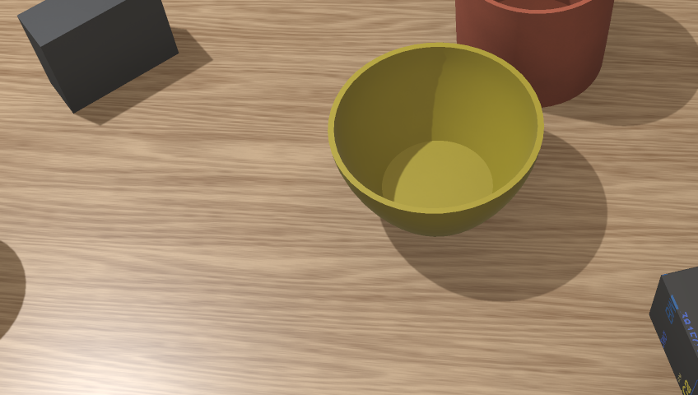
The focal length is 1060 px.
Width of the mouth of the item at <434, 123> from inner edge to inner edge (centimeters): 9.3 cm
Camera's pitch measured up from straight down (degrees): 34°
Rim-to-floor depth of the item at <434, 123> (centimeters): 5.0 cm
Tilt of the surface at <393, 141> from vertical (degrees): 29°
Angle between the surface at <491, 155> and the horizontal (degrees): 60°
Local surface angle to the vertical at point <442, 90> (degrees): 22°
